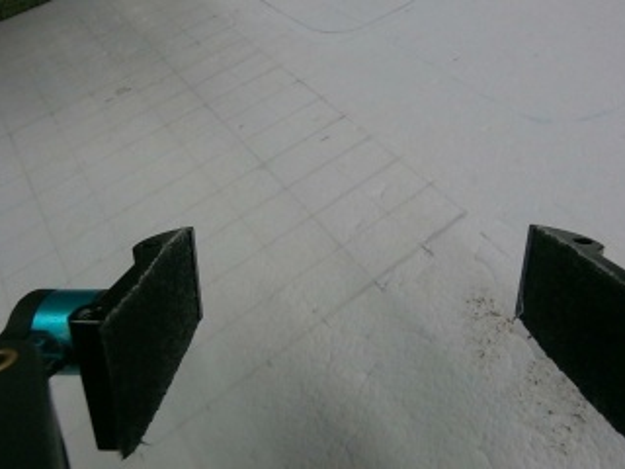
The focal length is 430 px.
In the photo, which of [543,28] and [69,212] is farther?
[543,28]

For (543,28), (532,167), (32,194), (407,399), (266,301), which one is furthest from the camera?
(543,28)

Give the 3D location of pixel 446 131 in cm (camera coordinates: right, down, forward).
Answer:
(6.2, -4.7, 19.6)

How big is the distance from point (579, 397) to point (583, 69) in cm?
16.4

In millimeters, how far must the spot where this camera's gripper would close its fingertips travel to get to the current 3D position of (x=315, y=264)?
53

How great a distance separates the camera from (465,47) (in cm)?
22.9

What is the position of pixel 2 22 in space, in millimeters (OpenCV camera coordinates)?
(-228, -156, 310)

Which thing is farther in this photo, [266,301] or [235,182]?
[235,182]

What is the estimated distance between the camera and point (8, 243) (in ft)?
0.619

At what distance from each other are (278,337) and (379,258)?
0.048 m

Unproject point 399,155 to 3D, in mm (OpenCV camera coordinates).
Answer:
(39, -36, 191)

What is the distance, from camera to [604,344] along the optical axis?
0.072 m

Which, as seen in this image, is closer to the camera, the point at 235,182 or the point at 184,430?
the point at 184,430

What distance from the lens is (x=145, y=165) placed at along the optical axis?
20.7 centimetres

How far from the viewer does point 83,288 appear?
0.559ft

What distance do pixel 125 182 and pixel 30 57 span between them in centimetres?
15.4

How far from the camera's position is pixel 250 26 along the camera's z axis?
10.52 inches

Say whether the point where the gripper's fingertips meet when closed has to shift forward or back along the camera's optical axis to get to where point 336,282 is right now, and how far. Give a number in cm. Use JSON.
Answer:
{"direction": "forward", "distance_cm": 4.6}

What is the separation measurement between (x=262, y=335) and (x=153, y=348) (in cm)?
7.5

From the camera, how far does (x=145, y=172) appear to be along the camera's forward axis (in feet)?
0.668

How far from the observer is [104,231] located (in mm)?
186

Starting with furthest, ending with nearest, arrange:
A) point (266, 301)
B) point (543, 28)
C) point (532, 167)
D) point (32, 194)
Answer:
point (543, 28) > point (32, 194) > point (532, 167) > point (266, 301)

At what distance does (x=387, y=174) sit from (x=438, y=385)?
9.0 cm

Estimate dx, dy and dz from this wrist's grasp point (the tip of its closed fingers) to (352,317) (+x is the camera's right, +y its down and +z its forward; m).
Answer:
(0.005, 0.023, 0.038)

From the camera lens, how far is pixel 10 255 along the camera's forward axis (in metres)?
0.185

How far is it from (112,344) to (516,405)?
11.7 cm

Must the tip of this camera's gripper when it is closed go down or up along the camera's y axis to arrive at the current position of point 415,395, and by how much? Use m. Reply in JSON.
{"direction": "down", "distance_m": 0.044}
